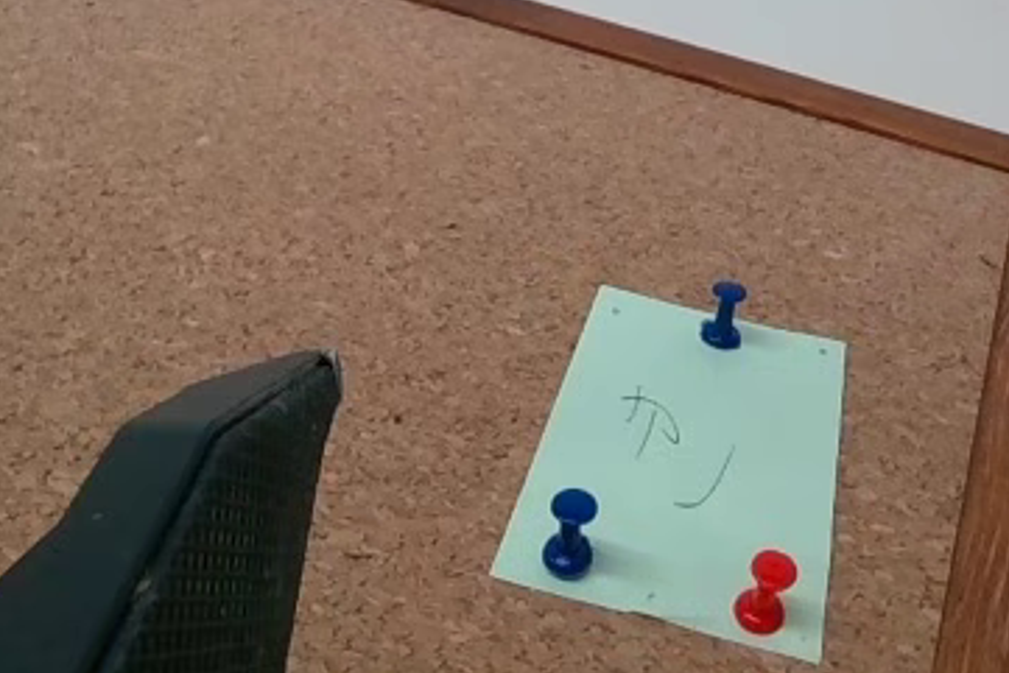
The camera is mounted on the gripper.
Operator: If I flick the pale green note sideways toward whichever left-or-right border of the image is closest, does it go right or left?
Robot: Right
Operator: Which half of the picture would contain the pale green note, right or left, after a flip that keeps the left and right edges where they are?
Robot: Right
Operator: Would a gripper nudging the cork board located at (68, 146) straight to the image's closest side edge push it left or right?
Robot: Left
